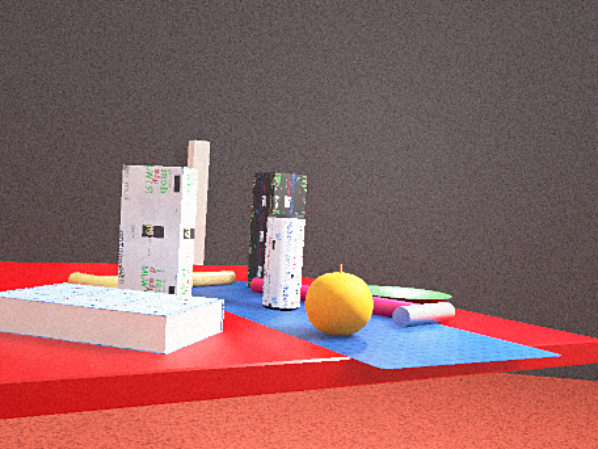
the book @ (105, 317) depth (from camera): 63 cm
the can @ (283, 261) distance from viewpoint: 93 cm
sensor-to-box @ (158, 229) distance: 83 cm
